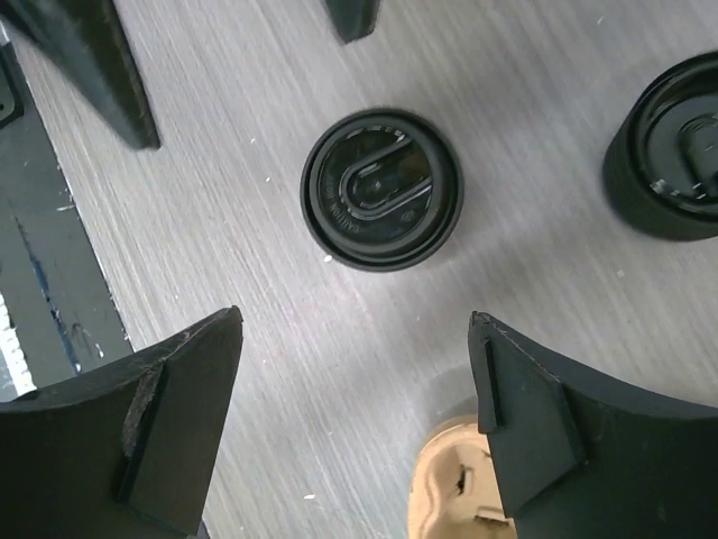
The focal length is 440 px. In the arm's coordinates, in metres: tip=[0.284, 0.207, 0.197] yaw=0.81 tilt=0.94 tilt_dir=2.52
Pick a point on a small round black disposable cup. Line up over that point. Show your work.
Small round black disposable cup: at (662, 156)
Spot straight below the gripper: (402, 305)
Offset right in the image ≈ 0.149 m
Offset up in the image ≈ 0.085 m
Image right, in the arm's axes = (cos(yaw), sin(yaw)) = (cos(0.81), sin(0.81)) = (0.689, 0.724)
Image up, in the arm's axes = (-sin(yaw), cos(yaw)) = (-0.724, 0.689)
Move = offset right × image right + offset up × image up = 0.149 × (0.689, 0.724) + 0.085 × (-0.724, 0.689) = (0.041, 0.166) m
Target = tip + move = (0.284, 0.207) + (0.041, 0.166) = (0.325, 0.373) m
Length of the move = √(0.041² + 0.166²) = 0.171 m
Already lined up (within 0.02 m)? 0.171 ≥ 0.02, so no
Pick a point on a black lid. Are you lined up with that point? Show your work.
Black lid: at (383, 185)
Spot straight below the gripper: (402, 305)
Offset right in the image ≈ 0.000 m
Offset up in the image ≈ 0.065 m
Image right, in the arm's axes = (cos(yaw), sin(yaw)) = (cos(0.81), sin(0.81)) = (0.689, 0.724)
Image up, in the arm's axes = (-sin(yaw), cos(yaw)) = (-0.724, 0.689)
Move = offset right × image right + offset up × image up = 0.000 × (0.689, 0.724) + 0.065 × (-0.724, 0.689) = (-0.047, 0.045) m
Target = tip + move = (0.284, 0.207) + (-0.047, 0.045) = (0.237, 0.252) m
Length of the move = √((-0.047)² + 0.045²) = 0.065 m
Lined up (within 0.02 m)? 0.065 ≥ 0.02, so no
